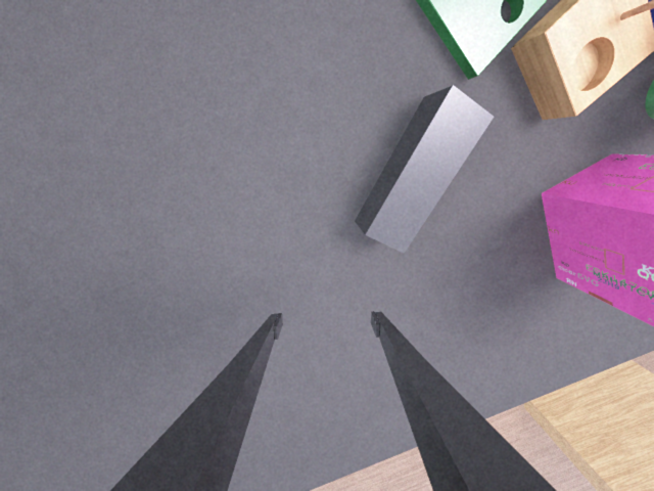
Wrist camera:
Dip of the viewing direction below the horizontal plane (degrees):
67
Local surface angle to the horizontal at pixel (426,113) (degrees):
90
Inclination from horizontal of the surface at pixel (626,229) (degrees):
90
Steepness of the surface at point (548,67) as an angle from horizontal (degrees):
90
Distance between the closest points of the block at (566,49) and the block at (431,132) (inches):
2.3
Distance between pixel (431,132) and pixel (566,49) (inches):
4.3
